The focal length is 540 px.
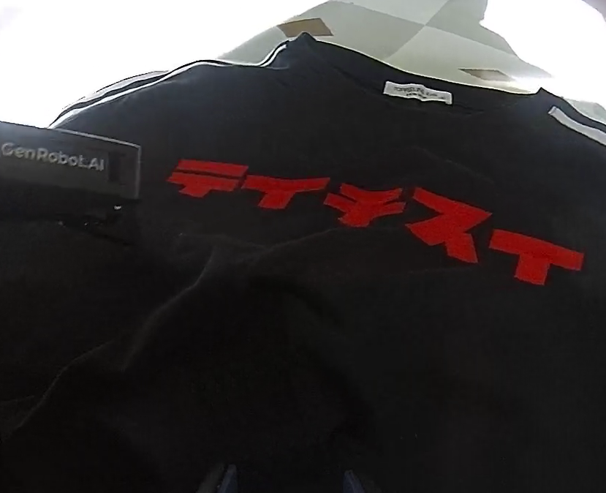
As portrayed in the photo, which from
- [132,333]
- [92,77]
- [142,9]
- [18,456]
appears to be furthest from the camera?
[142,9]

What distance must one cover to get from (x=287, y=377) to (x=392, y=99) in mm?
204

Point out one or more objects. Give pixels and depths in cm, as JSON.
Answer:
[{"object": "black T-shirt", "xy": [357, 317], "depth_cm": 22.2}]

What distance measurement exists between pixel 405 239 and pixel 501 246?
0.153 feet

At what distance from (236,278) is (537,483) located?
0.499 ft

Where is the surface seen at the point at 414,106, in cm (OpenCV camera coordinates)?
(6.9, -8.9, 32.9)

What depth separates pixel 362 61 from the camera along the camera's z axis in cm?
35.2

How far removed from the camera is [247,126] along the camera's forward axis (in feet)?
1.06

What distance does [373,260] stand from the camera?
243 mm

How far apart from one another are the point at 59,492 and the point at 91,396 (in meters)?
0.04

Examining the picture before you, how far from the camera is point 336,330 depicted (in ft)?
0.71

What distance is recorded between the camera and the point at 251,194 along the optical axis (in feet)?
0.93

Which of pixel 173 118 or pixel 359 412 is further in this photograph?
pixel 173 118

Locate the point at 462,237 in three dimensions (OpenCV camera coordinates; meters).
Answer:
(0.076, -0.006, 0.252)

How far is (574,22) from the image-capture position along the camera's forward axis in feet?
1.93

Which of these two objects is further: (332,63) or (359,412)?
(332,63)

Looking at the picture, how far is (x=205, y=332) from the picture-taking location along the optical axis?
221mm

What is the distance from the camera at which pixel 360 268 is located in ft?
0.79
